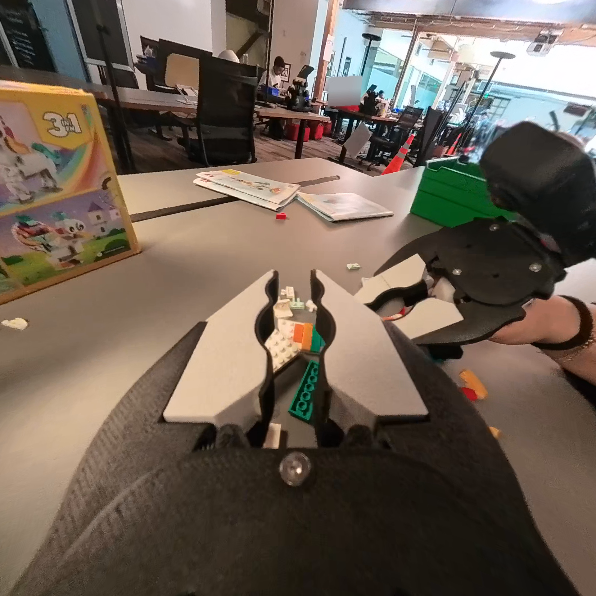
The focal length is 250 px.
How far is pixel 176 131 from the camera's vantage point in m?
4.04

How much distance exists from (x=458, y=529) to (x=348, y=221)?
467 mm

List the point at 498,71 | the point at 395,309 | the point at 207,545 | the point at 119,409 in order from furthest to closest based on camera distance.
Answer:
the point at 498,71, the point at 395,309, the point at 119,409, the point at 207,545

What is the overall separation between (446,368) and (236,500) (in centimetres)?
24.4

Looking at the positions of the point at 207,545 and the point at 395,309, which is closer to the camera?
the point at 207,545

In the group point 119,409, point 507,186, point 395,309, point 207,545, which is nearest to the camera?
point 207,545

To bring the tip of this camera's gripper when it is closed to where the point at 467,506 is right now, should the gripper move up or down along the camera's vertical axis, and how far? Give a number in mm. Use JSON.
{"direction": "down", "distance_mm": 53}

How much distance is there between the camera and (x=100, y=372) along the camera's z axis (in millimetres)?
177

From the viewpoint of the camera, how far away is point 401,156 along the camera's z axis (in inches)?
134.01

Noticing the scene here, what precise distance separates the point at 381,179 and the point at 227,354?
817mm

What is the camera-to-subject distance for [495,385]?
0.756ft

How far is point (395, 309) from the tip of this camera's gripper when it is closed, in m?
0.14

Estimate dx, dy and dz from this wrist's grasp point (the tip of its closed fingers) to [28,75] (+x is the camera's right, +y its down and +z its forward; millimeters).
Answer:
(-1674, -1364, 1398)

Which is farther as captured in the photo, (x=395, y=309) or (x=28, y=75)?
(x=28, y=75)

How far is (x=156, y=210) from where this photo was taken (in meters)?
0.37

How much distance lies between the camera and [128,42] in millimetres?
1383

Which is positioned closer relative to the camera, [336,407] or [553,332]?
[336,407]

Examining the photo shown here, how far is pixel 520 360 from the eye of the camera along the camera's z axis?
26.2cm

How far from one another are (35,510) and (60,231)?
20.0cm

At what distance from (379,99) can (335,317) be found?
16.483 feet

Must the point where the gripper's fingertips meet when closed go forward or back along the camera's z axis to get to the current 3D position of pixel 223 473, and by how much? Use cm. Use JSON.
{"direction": "back", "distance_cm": 10.3}

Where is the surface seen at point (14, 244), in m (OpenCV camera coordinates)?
(-0.218, -0.042, 0.193)

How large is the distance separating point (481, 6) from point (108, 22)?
6170 mm

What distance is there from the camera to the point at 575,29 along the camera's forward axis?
4.10 m

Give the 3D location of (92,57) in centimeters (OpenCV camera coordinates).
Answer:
(-113.6, -132.6, 137.9)

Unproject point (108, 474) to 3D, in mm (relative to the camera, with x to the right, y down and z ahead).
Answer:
(-39, 37, 52)

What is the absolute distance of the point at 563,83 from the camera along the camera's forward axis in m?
4.35
